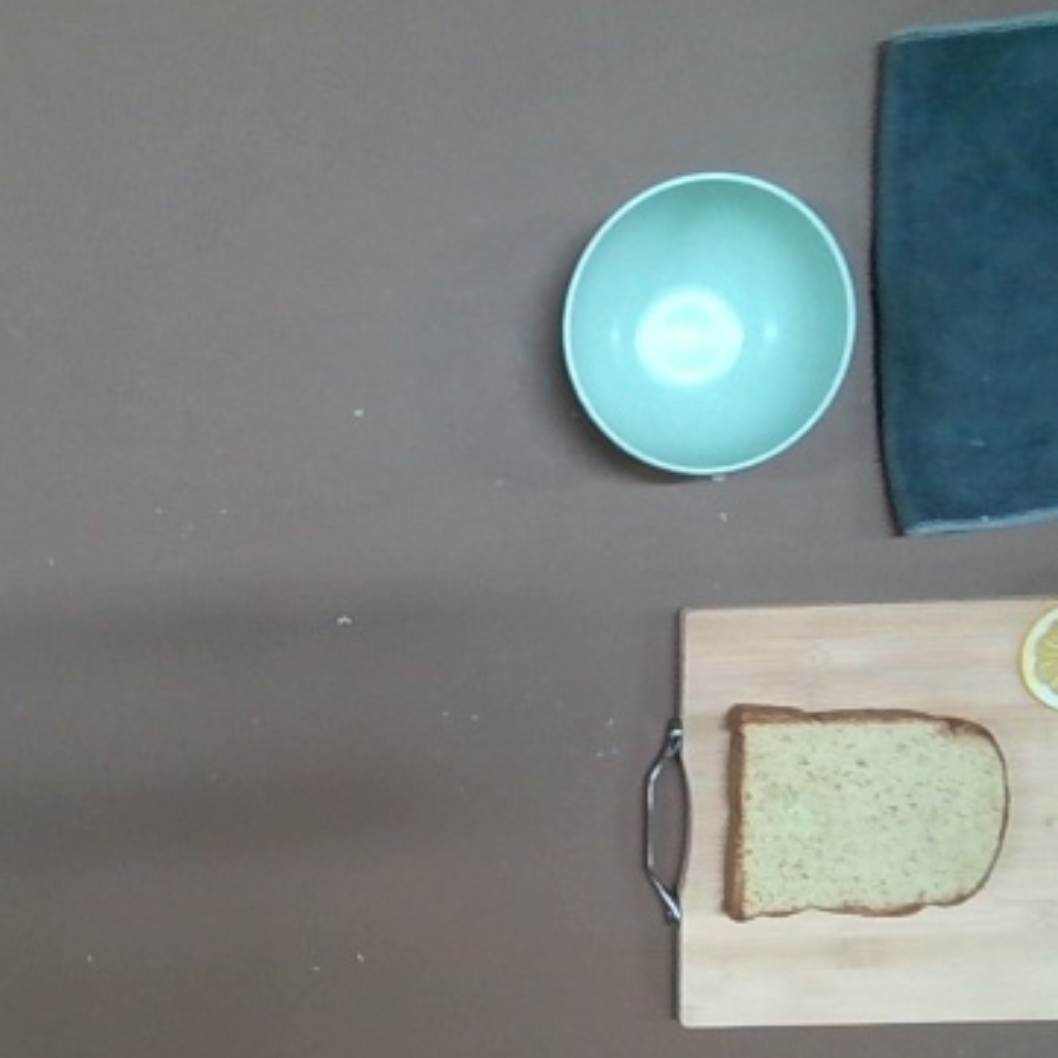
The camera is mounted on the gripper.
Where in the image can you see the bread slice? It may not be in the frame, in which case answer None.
(866,813)
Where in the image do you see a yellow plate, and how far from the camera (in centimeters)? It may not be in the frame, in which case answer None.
None
